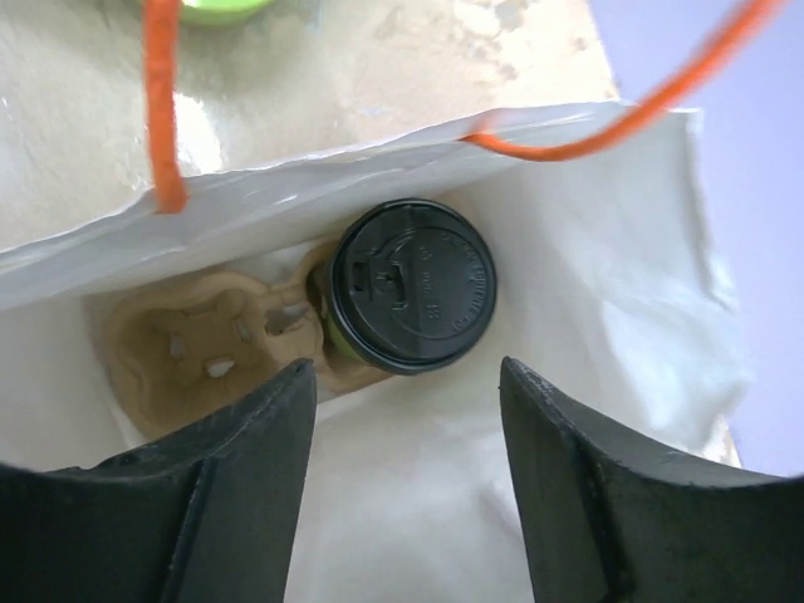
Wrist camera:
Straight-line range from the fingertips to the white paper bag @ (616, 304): 86 millimetres.
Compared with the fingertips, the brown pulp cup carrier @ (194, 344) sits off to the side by 137 millimetres to the left.
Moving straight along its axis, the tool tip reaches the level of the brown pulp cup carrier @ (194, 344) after 100 millimetres.
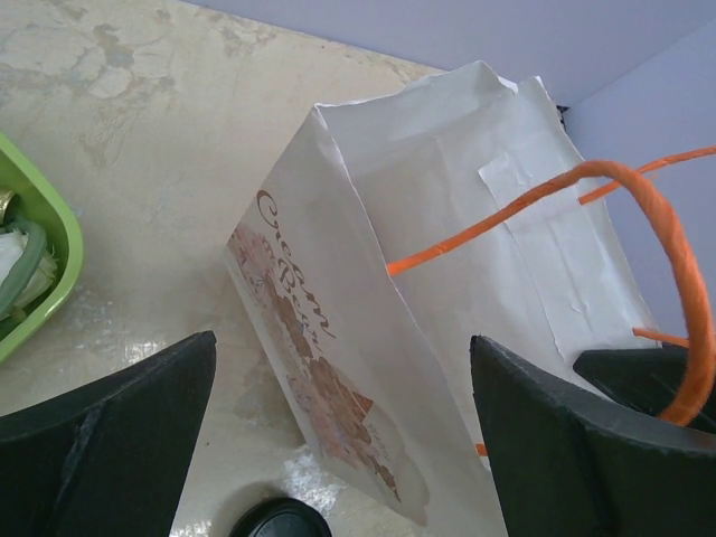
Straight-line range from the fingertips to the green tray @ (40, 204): 280 millimetres.
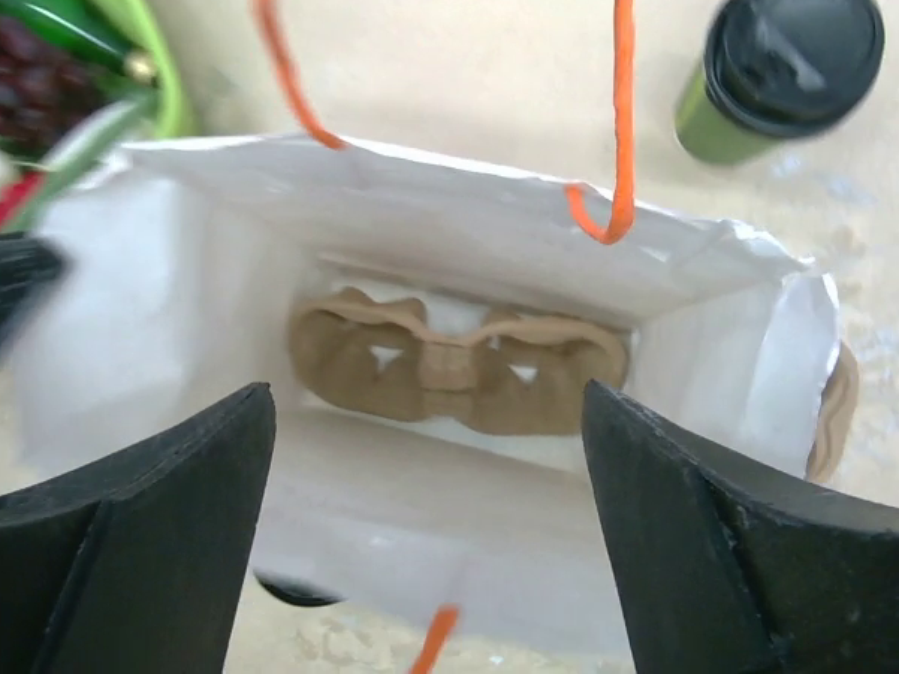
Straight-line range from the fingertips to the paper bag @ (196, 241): 132 millimetres.
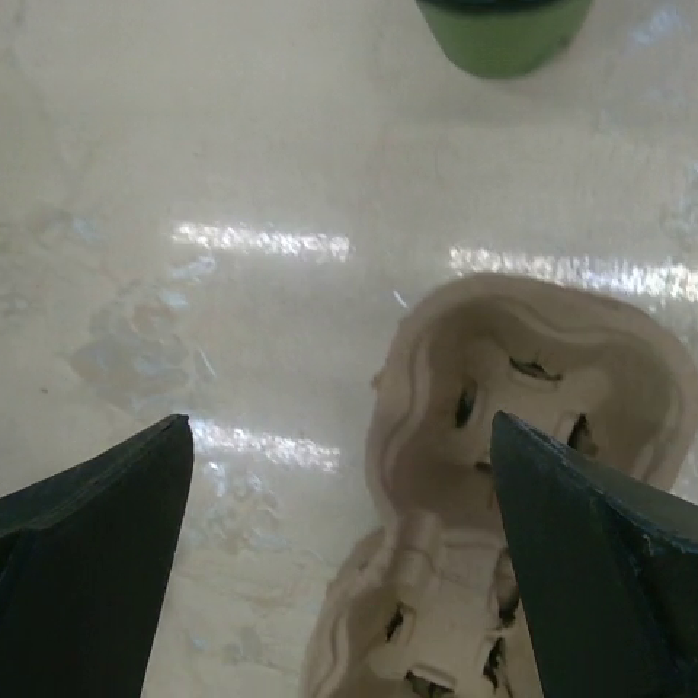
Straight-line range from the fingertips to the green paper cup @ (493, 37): 151 millimetres.
